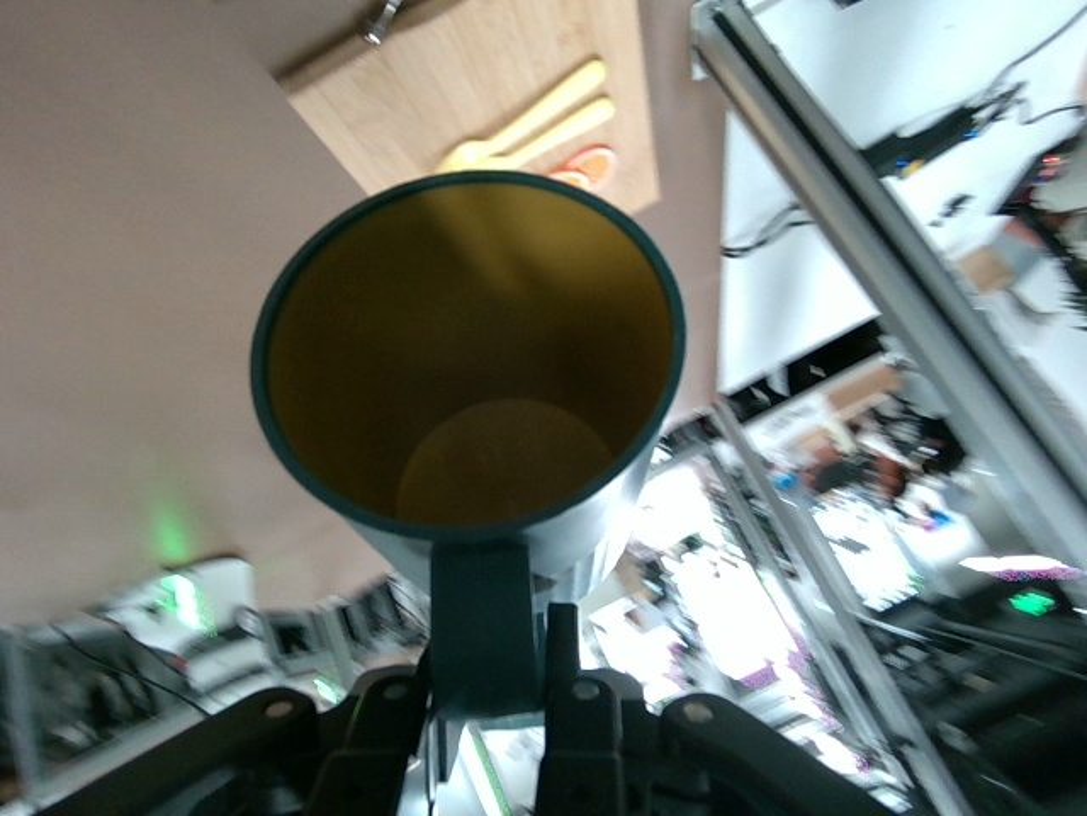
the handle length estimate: 28 mm
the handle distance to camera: 110 mm
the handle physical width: 18 mm
